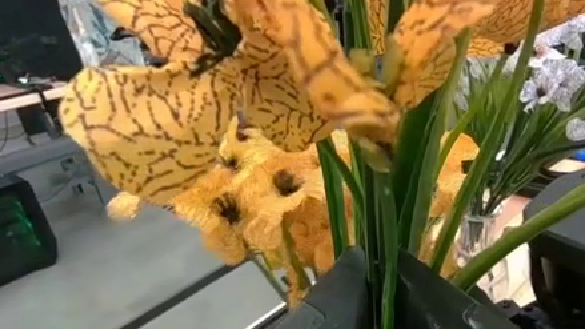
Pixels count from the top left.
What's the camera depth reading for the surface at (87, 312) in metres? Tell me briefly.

The surface at (87, 312) sits about 2.09 m away.

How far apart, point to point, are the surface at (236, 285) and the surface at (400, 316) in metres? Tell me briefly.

Around 2.10 m, point to point.

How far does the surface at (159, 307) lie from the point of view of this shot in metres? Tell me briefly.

It's 2.03 m away.

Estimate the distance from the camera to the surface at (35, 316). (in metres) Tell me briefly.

I'd say 2.13 m.

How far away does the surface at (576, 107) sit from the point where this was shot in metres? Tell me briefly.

Roughly 0.31 m.

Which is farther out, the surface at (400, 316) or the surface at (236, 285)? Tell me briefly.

The surface at (236, 285) is the more distant one.

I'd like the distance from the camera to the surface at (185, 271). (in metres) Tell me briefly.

Estimated at 2.28 m.

